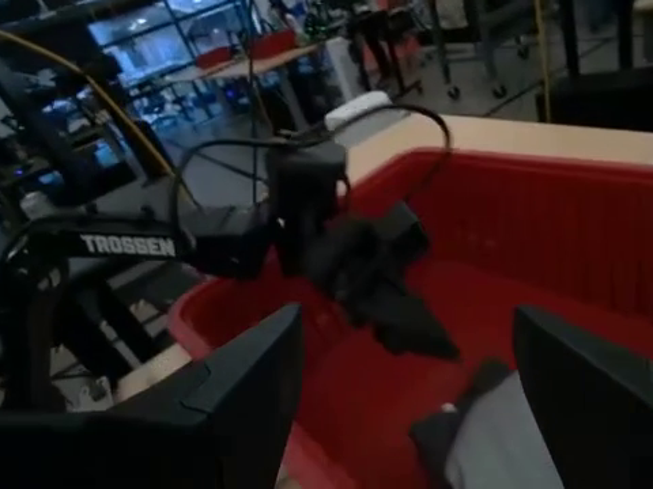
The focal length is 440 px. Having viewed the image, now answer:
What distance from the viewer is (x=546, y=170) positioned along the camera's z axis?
19.81 inches

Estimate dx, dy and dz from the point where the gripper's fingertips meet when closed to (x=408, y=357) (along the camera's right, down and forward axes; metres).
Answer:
(0.090, 0.134, 0.486)

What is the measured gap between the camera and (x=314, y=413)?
1.882 ft

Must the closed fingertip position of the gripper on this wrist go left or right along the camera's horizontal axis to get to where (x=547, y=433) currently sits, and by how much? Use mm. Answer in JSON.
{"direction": "right", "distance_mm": 24}

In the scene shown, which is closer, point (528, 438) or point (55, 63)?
point (528, 438)

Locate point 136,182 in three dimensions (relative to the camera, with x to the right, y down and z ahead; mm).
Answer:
(-596, -196, 1482)

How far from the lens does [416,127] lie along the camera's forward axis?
1.329 m

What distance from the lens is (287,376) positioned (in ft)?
0.306

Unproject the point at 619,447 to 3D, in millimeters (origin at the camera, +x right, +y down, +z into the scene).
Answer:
(45, 32, 64)

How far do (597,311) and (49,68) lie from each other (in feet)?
4.153

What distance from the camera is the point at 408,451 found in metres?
0.483

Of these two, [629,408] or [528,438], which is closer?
[629,408]

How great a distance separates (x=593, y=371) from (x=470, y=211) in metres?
0.591

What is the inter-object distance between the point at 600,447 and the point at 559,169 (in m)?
0.492

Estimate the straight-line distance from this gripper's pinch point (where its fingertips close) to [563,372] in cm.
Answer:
3.6

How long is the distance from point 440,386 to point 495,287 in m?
0.184

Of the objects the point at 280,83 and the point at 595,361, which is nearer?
the point at 595,361

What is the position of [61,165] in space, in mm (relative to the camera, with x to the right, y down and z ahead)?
(-537, -162, 969)

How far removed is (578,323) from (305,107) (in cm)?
432.0

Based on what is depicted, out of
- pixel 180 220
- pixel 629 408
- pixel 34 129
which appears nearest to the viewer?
pixel 629 408

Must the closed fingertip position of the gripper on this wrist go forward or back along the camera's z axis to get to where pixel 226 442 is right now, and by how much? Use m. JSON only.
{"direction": "back", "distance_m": 0.042}

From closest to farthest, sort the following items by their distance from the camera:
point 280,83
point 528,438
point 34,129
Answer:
point 528,438 < point 34,129 < point 280,83

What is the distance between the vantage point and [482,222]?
622 millimetres

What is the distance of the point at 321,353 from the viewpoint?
0.642 m

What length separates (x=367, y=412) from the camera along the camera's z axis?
21.51 inches

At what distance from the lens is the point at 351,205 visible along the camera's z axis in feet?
2.078

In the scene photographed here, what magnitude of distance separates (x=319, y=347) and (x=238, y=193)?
3.376 metres
